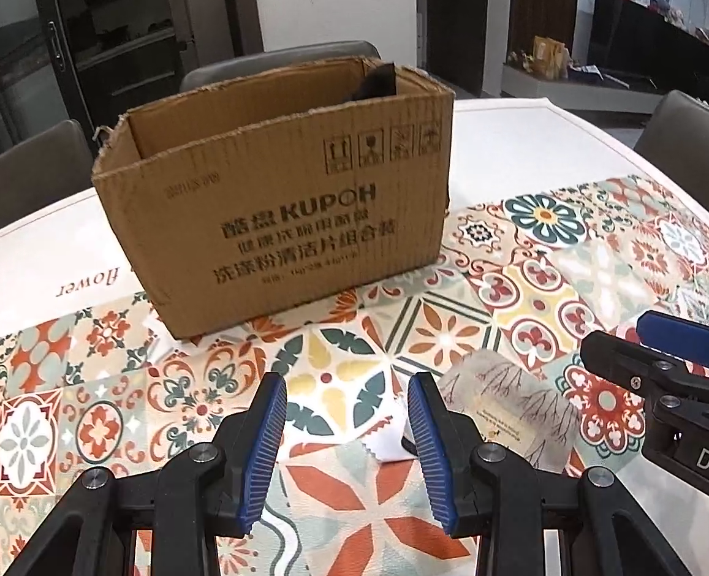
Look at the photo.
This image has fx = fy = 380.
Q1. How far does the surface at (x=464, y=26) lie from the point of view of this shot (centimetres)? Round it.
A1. Estimated at 240 cm.

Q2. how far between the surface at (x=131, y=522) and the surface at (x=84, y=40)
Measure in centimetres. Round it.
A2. 388 cm

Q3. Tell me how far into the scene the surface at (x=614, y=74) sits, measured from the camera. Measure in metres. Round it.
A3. 2.17 m.

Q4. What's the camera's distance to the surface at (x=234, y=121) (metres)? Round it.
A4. Close to 0.30 m.

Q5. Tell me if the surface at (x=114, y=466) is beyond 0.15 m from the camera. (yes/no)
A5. yes

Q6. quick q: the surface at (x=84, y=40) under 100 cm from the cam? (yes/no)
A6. no

